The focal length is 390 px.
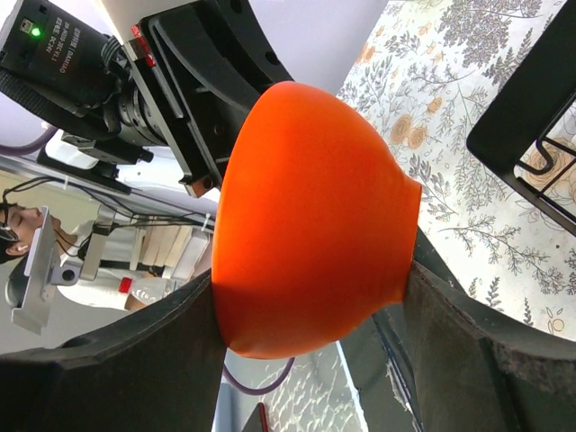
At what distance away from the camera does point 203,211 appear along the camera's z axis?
84.6 centimetres

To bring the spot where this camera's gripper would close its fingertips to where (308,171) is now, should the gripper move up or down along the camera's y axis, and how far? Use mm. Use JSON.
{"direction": "up", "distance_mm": 33}

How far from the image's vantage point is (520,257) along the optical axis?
0.27 meters

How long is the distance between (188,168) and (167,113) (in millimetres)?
32

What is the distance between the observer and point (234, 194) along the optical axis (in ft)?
0.37

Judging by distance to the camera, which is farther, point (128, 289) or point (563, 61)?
point (128, 289)

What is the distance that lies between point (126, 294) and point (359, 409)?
636 millimetres

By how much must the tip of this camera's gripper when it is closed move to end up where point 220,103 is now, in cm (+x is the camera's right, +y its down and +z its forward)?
(-4.7, -8.0, 6.4)

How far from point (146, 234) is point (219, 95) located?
74.7 cm

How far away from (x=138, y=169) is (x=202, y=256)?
0.41 m

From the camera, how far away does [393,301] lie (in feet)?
0.45

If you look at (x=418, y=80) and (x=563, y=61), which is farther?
(x=418, y=80)

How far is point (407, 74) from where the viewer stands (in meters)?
0.49

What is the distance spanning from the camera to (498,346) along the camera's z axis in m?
0.06

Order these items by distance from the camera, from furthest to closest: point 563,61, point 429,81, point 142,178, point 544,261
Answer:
point 142,178 → point 429,81 → point 544,261 → point 563,61

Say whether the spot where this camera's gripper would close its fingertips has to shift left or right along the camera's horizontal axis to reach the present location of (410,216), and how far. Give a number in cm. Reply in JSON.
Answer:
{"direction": "right", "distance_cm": 3.1}

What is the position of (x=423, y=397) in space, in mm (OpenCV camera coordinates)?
(39, 52, 108)

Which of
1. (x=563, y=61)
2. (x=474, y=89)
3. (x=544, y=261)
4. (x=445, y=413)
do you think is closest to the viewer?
(x=445, y=413)

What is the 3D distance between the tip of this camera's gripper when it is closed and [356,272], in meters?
0.03

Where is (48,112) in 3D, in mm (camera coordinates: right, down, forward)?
(-152, -66, 260)

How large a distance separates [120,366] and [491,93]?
37.9cm

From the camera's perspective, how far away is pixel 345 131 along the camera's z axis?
0.13 metres

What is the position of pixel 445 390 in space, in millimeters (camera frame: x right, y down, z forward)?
(38, 42, 90)

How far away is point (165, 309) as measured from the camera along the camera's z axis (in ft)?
0.32

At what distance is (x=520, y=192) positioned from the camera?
276 millimetres

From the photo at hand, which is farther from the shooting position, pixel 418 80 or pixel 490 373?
pixel 418 80
